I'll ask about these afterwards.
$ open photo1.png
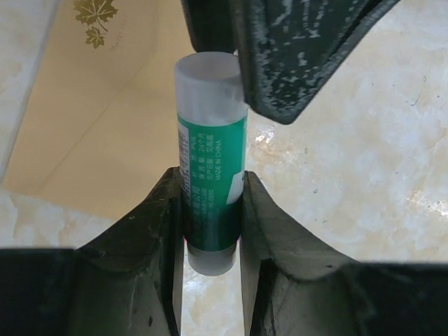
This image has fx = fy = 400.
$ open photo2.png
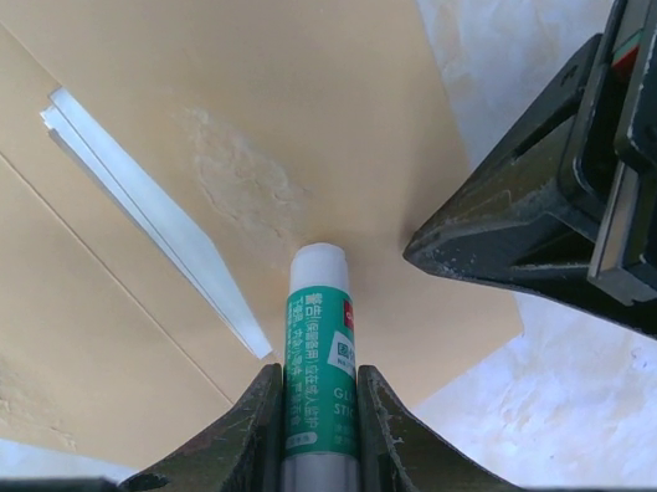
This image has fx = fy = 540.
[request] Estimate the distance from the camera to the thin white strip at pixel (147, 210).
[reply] Around 5.6 inches.
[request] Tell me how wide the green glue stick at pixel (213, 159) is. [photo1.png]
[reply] The green glue stick at pixel (213, 159): about 0.7 inches.
